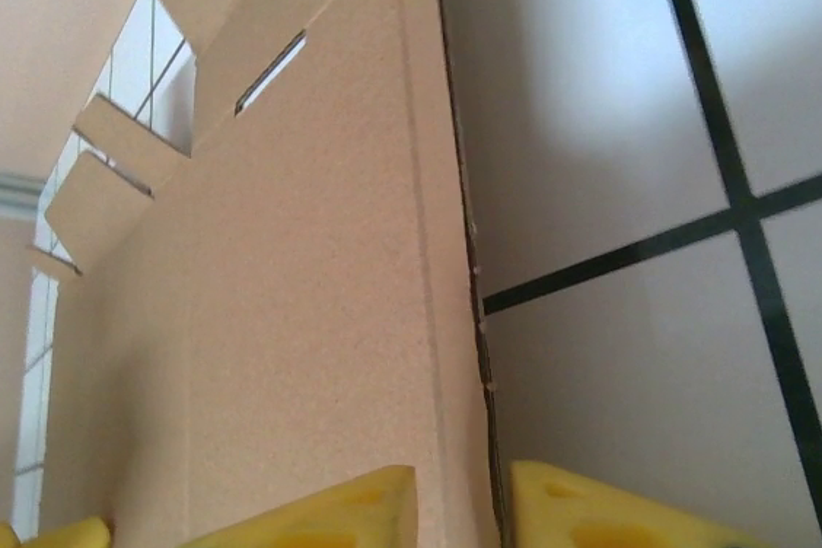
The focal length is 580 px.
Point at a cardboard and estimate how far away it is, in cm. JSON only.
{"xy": [136, 150], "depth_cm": 29.2}
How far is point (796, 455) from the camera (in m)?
0.082
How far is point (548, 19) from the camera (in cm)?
12.4
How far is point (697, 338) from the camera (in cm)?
9.4
